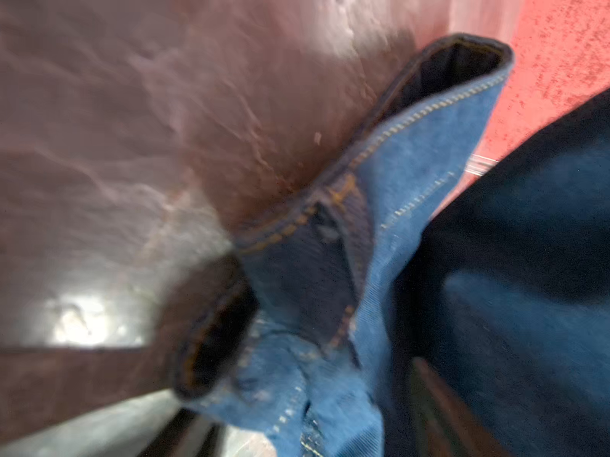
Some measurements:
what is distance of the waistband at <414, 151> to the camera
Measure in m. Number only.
0.090
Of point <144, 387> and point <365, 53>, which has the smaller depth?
point <144, 387>
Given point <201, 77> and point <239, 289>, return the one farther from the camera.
point <239, 289>
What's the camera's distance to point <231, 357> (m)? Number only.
0.078
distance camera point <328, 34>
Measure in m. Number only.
0.076
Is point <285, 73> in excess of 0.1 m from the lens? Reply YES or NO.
NO
